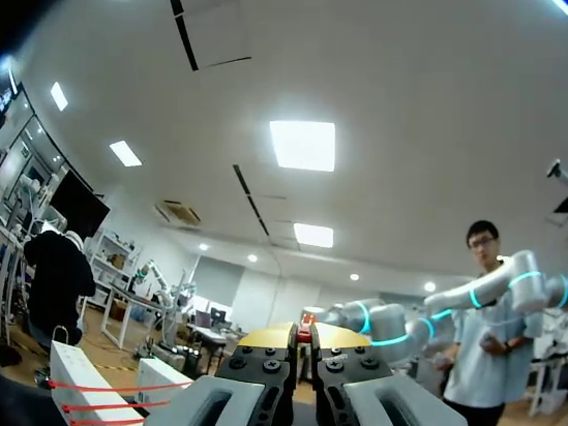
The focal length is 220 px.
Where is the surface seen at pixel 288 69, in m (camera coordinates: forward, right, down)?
(1.422, 0.001, -1.101)

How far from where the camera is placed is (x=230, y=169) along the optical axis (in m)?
2.65

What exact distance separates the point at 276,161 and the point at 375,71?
139.1cm

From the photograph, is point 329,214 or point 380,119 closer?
point 380,119

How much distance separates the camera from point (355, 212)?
268.0 centimetres

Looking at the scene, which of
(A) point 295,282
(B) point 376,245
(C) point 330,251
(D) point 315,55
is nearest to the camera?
(D) point 315,55

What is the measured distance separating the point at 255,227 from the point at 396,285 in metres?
3.30

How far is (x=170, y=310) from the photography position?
8.011ft

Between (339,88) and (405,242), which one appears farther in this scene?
(405,242)

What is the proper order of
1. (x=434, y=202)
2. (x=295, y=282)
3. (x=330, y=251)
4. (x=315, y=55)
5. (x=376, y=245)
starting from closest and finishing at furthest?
(x=315, y=55) < (x=434, y=202) < (x=376, y=245) < (x=330, y=251) < (x=295, y=282)

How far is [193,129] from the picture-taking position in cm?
220.9

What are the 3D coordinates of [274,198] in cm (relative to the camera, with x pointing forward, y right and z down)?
(293.3, -12.6, -20.1)

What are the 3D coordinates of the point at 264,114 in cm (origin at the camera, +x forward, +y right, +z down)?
(185.4, -19.5, -90.1)

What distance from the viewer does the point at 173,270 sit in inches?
207.93

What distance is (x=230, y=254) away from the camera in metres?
5.23

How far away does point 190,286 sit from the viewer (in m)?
3.28

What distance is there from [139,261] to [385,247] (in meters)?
5.17

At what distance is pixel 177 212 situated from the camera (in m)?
4.19

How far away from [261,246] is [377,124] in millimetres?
3268

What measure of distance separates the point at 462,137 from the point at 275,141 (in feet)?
5.67

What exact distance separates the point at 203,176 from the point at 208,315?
186.9cm

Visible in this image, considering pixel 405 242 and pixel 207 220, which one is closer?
pixel 405 242

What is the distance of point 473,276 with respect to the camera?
306.9 cm
